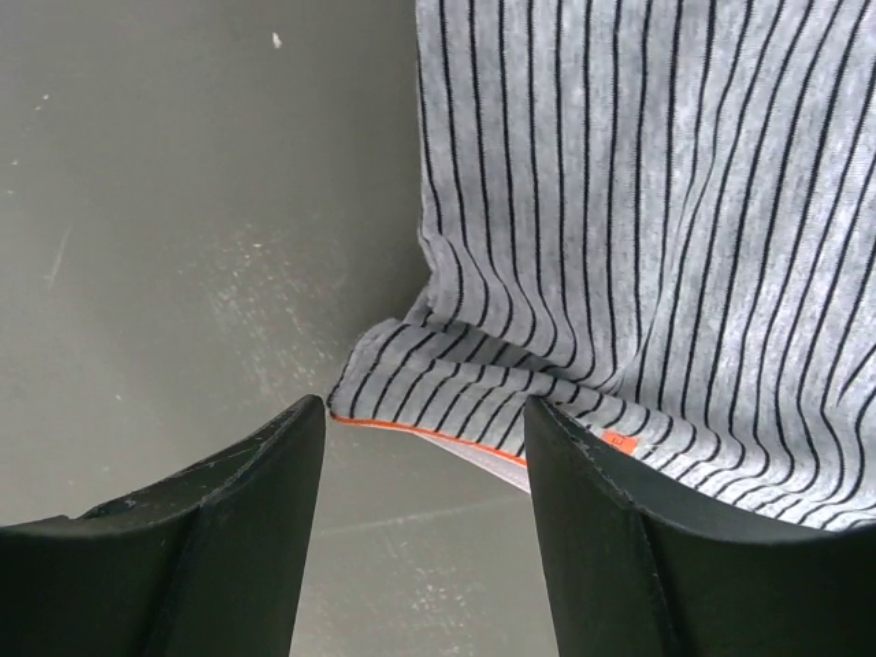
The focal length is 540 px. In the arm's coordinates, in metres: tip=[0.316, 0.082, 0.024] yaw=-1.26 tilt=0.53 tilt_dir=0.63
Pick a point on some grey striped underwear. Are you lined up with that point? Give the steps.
Grey striped underwear: at (649, 225)
Spot straight below the gripper: (425, 404)
Offset right in the image: about 0.053 m
Offset up in the image: about 0.051 m
Image right, in the arm's axes = (cos(yaw), sin(yaw)) = (cos(-1.26), sin(-1.26)) = (0.306, -0.952)
Image up, in the arm's axes = (-sin(yaw), cos(yaw)) = (0.952, 0.306)
Move = offset right * image right + offset up * image up = 0.053 * (0.306, -0.952) + 0.051 * (0.952, 0.306) = (0.065, -0.035) m
New position = tip + move = (0.316, 0.082) + (0.065, -0.035) = (0.381, 0.047) m
Length of the move = sqrt(0.065^2 + (-0.035)^2) = 0.074 m
Lined up (within 0.02 m)? 0.074 >= 0.02, so no
